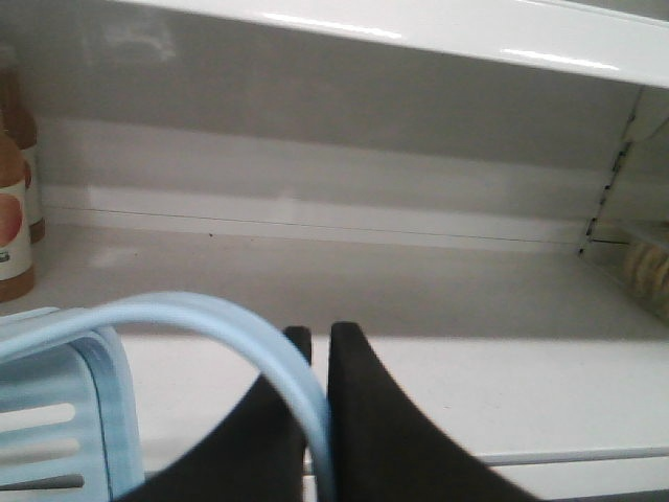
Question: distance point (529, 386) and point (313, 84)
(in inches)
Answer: Approximately 15.0 in.

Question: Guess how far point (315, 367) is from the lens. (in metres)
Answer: It's about 0.429 m away.

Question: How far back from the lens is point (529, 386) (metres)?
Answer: It's about 0.463 m away.

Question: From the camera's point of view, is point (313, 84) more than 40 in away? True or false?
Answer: False.

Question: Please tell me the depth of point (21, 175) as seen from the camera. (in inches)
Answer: It's roughly 17.1 in from the lens.

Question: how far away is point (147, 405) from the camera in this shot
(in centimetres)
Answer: The camera is 36.0 cm from point (147, 405).

